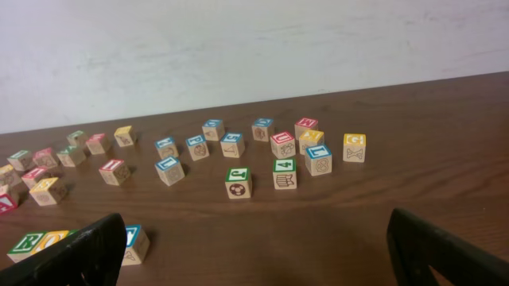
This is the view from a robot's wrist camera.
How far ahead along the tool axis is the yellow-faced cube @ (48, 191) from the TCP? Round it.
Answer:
0.24 metres
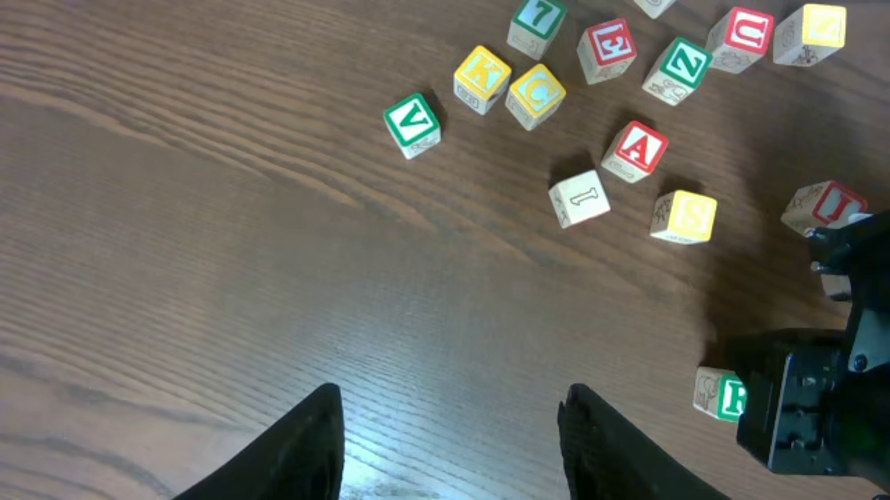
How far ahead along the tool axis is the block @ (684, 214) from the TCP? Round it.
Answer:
0.22 metres
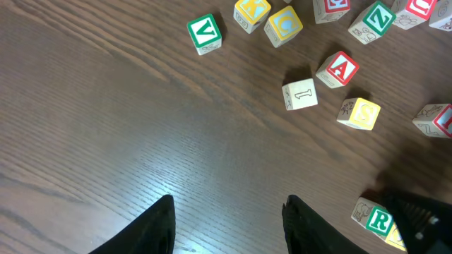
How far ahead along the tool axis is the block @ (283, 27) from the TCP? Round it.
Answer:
0.20 metres
